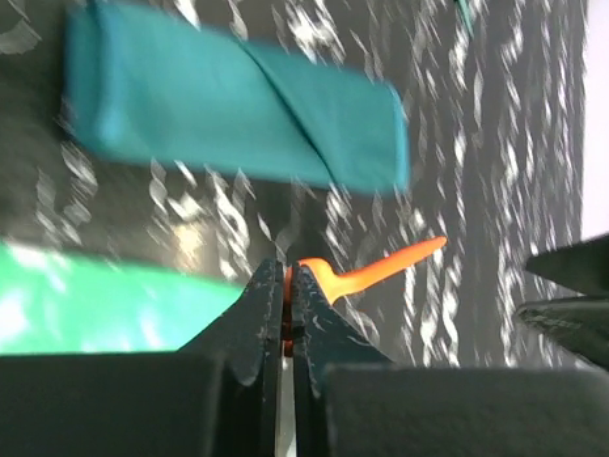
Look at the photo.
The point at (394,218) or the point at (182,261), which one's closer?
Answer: The point at (182,261).
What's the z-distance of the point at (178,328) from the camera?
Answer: 271 mm.
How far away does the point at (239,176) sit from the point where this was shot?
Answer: 324 mm.
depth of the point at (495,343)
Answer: 603 mm.
